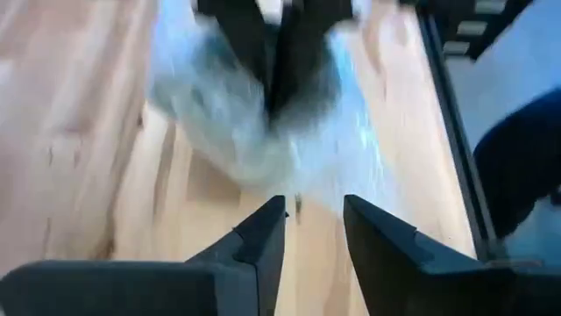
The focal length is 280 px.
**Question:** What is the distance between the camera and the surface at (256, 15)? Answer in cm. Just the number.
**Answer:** 13.1

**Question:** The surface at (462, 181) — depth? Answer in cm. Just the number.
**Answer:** 24.9

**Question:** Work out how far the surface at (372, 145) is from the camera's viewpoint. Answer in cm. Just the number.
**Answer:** 25.5

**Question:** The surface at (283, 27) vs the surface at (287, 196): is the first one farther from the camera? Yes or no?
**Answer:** no

